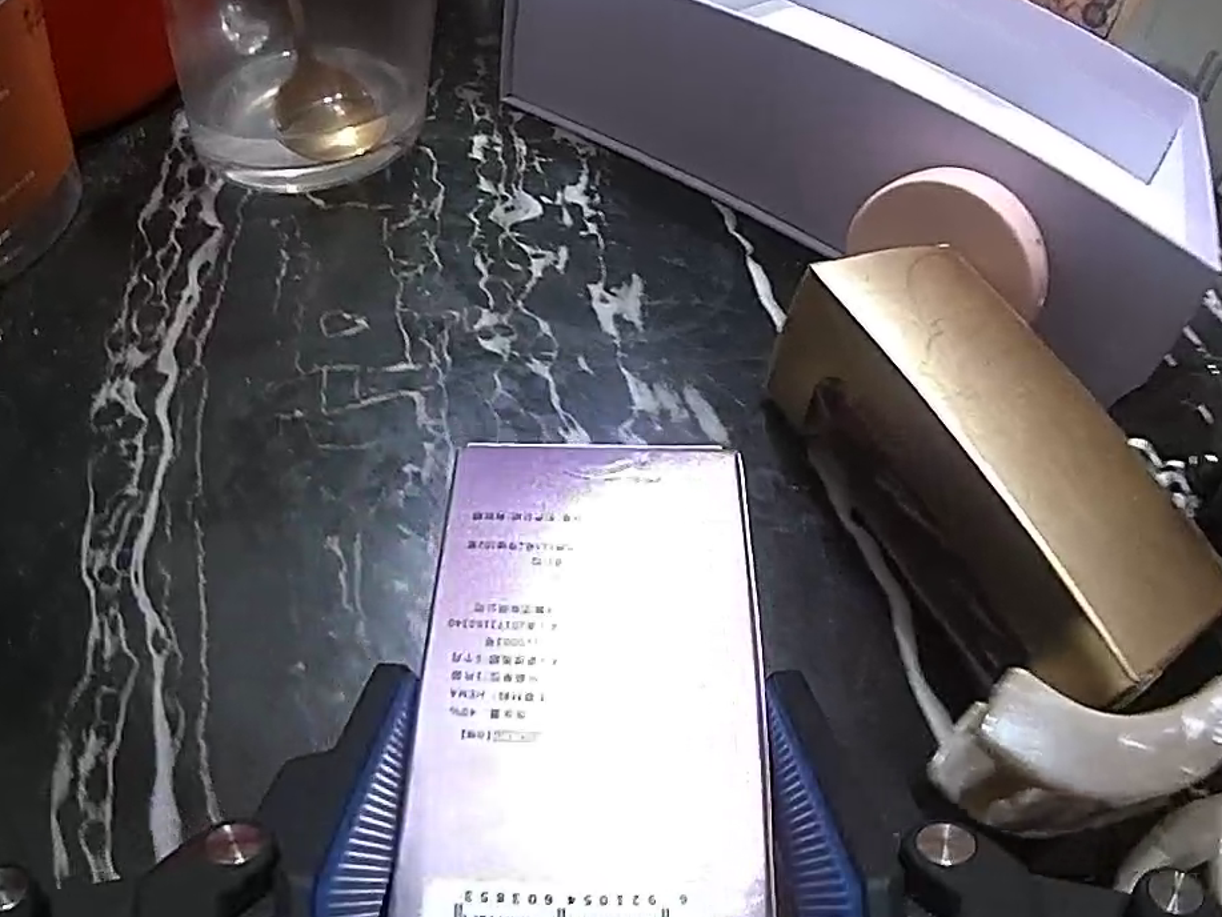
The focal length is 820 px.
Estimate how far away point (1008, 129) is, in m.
0.310
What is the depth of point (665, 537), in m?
0.130
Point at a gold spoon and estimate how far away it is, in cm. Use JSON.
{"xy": [328, 116], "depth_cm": 19.3}
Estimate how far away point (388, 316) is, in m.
0.184
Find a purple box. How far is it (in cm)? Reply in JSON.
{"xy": [587, 791], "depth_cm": 10.2}
